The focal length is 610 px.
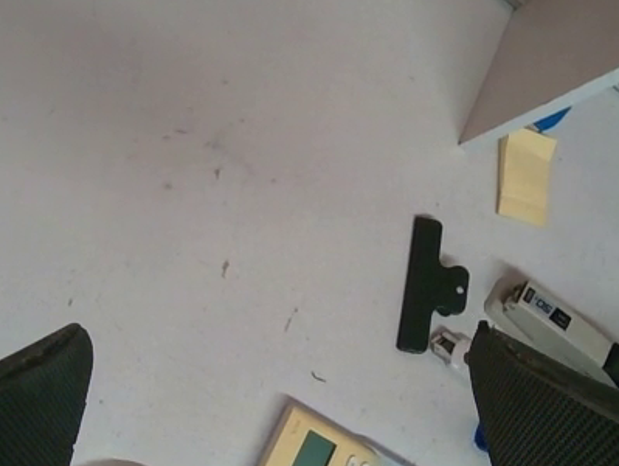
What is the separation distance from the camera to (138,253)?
37.1cm

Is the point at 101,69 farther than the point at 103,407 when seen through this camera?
Yes

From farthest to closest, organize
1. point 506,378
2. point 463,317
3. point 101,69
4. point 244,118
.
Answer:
point 463,317 → point 244,118 → point 101,69 → point 506,378

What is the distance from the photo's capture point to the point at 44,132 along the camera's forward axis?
360mm

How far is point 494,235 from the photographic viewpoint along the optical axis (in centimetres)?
49.5

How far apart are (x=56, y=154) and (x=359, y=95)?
220 mm

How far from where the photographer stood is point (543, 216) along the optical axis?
0.518 m

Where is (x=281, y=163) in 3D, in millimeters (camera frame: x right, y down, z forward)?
(-20, -47, 424)

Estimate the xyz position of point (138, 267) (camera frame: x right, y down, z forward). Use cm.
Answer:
(-10.5, 2.2, 36.9)

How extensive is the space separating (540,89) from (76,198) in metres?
0.316

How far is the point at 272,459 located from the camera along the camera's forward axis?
0.369m

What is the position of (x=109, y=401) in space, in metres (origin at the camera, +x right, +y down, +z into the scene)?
(-0.117, 0.099, 0.347)

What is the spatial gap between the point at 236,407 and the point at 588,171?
0.381 meters

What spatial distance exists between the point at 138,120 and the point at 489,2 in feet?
1.079

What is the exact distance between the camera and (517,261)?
1.641ft

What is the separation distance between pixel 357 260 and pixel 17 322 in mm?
225

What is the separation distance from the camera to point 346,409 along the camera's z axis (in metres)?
0.411

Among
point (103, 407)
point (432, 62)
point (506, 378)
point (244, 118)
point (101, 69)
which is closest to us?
point (506, 378)

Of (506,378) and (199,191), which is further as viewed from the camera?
(199,191)

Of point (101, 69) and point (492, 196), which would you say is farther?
point (492, 196)

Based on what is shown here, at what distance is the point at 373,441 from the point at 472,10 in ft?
1.188

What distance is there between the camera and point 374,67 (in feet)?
1.552

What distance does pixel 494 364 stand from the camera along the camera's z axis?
0.130m
